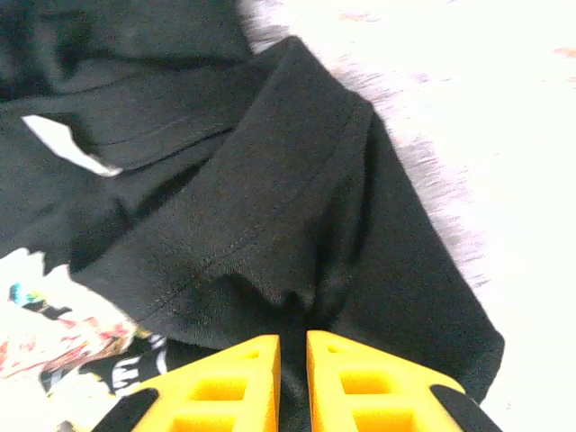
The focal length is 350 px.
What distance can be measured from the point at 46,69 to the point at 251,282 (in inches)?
4.26

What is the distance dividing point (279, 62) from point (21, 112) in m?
0.098

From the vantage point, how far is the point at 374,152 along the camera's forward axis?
119 mm

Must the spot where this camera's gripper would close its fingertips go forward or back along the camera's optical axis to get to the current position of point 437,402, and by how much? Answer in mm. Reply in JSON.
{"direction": "back", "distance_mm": 35}

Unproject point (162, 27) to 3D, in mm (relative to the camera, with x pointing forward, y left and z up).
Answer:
(130, 47, 71)

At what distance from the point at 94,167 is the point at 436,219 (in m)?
0.127

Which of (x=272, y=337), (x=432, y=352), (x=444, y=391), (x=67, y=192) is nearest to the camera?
(x=444, y=391)

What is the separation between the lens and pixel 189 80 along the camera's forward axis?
122 mm

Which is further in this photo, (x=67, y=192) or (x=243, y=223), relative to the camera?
(x=67, y=192)

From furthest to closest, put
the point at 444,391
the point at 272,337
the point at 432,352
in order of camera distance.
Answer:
1. the point at 432,352
2. the point at 272,337
3. the point at 444,391

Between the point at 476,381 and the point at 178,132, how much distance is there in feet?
0.419

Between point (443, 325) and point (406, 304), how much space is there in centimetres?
1.3

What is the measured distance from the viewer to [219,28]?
0.130 meters

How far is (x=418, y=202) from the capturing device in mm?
117

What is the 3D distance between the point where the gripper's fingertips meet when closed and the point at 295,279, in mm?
27

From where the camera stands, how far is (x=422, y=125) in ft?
0.405

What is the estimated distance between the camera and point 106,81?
4.94 inches

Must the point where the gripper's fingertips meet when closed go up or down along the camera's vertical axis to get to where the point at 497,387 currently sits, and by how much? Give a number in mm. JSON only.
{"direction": "down", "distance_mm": 26}

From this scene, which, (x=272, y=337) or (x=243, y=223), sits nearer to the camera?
(x=272, y=337)

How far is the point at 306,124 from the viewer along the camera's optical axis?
112 millimetres

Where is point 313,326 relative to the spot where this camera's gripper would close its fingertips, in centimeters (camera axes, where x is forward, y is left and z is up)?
(2.5, -0.7, -0.2)

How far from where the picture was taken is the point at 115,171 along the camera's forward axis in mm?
130

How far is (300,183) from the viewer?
112mm

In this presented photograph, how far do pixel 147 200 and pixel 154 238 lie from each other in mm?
19

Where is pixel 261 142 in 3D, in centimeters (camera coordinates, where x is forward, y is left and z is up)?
(11.2, 0.9, 2.3)

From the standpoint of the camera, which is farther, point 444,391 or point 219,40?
point 219,40

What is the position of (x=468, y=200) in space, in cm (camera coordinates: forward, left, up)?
(12.1, -6.2, 0.6)
